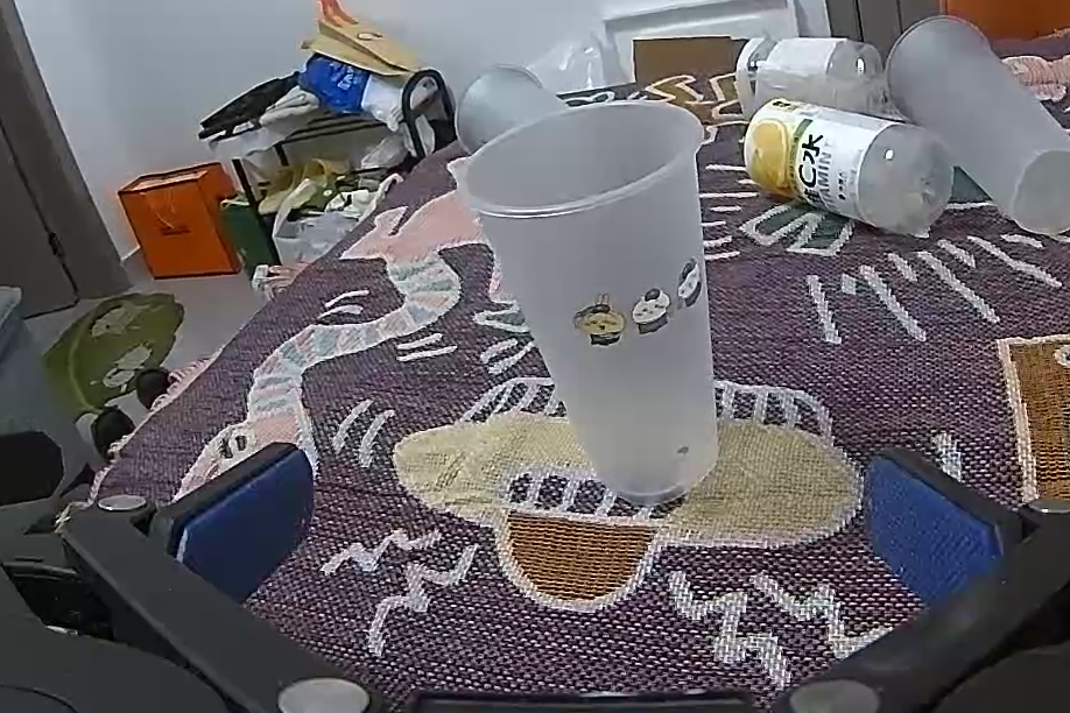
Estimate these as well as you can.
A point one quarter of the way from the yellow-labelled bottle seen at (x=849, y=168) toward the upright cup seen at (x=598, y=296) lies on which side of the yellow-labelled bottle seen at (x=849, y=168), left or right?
left
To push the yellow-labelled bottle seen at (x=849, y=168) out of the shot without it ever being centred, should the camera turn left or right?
left
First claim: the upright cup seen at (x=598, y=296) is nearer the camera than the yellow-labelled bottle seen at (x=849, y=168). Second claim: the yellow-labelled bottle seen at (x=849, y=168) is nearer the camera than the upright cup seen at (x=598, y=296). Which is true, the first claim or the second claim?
the first claim
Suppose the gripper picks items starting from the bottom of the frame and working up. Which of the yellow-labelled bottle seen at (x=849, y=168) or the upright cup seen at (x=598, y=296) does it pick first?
the upright cup
